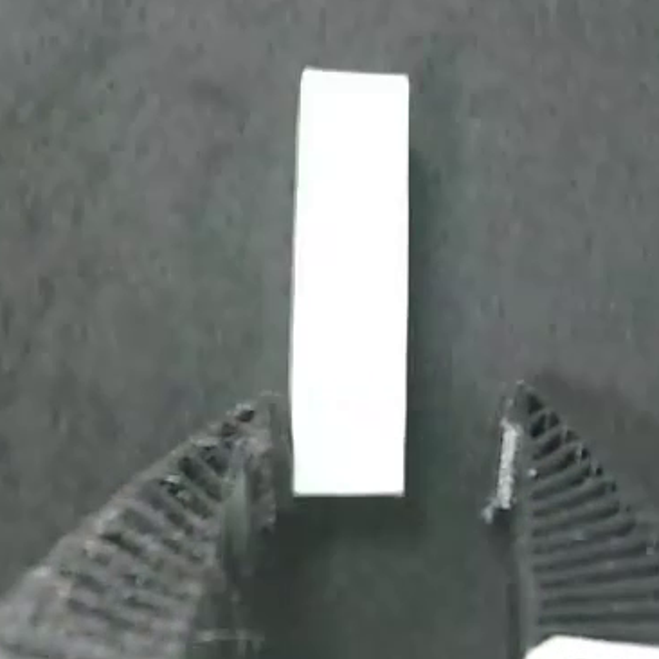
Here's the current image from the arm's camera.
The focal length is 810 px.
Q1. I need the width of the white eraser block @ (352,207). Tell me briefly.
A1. Probably around 0.017 metres.

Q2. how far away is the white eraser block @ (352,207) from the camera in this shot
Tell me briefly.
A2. It's 0.123 metres away.

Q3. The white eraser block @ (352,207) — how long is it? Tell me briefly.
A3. 0.063 metres, roughly.

